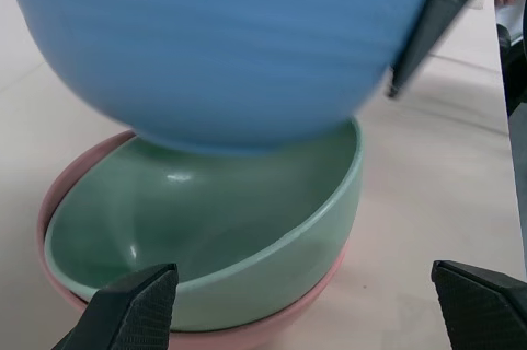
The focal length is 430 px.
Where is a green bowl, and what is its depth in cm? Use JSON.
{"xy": [205, 237], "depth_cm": 23.1}
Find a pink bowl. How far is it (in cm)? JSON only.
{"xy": [235, 341], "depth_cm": 15.6}
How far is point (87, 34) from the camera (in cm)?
12.4
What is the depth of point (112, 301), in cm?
7.5
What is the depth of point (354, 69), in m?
0.136
